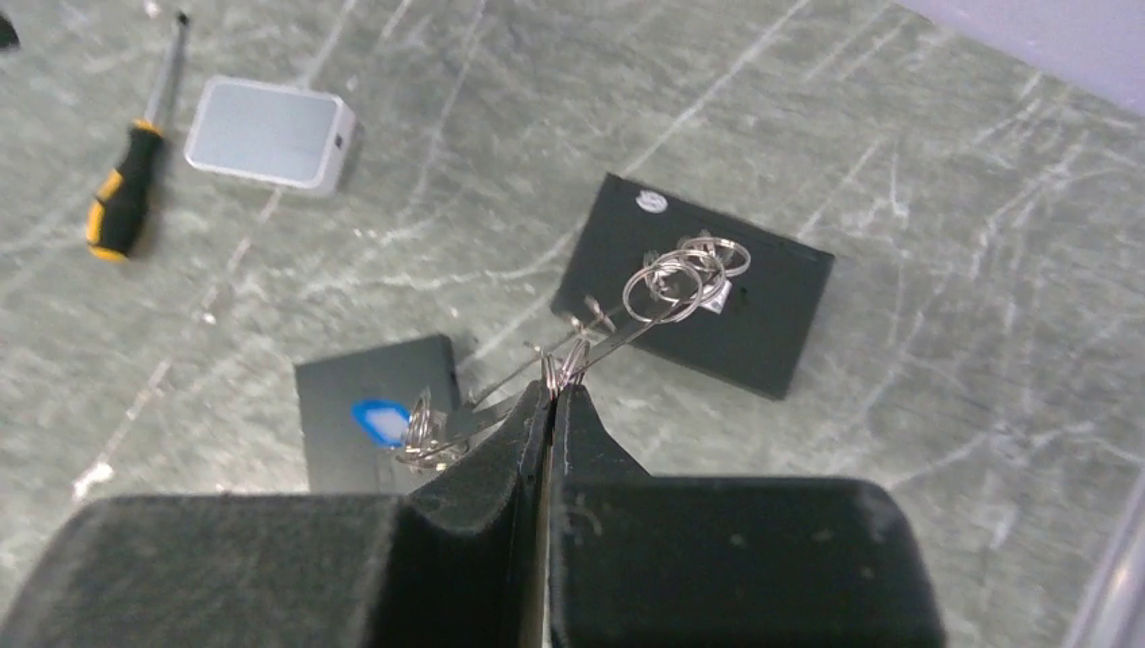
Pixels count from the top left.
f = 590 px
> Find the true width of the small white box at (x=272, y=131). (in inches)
I'd say 2.8 in.
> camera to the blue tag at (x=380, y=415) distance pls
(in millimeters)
373 mm from the camera.
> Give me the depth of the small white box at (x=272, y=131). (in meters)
About 0.411 m from the camera.
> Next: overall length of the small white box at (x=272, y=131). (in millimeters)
I'd put the small white box at (x=272, y=131) at 110 mm.
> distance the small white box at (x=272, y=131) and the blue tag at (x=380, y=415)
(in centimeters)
Somewhere around 21.7 cm.
